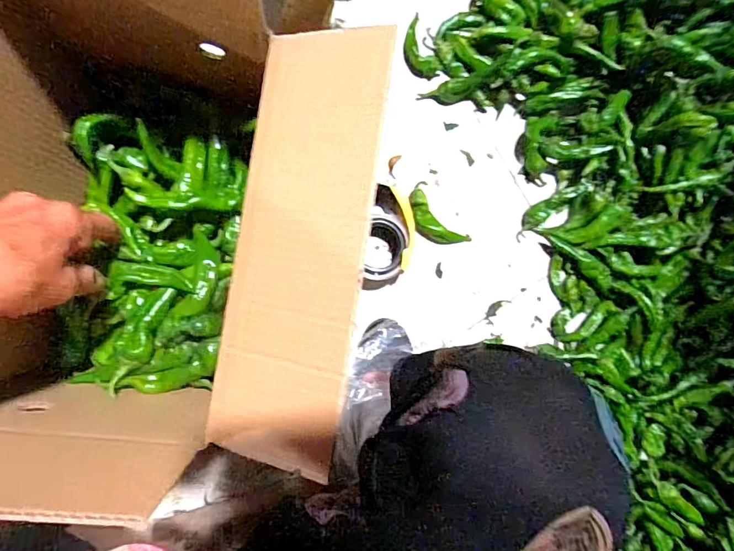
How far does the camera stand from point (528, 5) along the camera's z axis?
62.9 centimetres

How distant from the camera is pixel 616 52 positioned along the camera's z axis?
0.611 meters

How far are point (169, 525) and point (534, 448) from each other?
1.753 ft

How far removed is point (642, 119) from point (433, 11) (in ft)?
1.103

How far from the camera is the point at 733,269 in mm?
599

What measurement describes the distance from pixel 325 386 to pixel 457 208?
447mm

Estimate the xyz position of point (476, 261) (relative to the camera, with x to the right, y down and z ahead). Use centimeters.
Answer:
(16.3, -2.1, 64.7)

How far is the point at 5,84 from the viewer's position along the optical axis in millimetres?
308

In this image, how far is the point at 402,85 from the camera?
641mm

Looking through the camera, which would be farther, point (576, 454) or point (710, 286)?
point (710, 286)

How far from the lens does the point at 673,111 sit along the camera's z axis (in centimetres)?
57.3

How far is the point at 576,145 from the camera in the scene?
24.90 inches

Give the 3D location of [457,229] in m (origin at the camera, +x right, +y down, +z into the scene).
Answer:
(0.135, -0.069, 0.648)

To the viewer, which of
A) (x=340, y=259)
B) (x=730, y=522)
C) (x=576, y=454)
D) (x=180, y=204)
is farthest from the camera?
(x=730, y=522)

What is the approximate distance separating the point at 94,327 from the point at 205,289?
11.7cm

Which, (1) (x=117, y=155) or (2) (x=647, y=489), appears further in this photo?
(2) (x=647, y=489)

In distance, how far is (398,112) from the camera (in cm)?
64.3

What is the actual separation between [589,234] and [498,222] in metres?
0.131

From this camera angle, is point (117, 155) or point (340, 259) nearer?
point (340, 259)

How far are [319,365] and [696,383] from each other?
0.647 meters

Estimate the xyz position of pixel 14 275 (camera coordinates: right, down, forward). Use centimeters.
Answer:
(-19.4, 0.0, 24.0)

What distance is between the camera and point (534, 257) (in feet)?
2.177

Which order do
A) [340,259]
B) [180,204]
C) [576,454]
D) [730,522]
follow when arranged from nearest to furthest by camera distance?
[576,454] < [340,259] < [180,204] < [730,522]
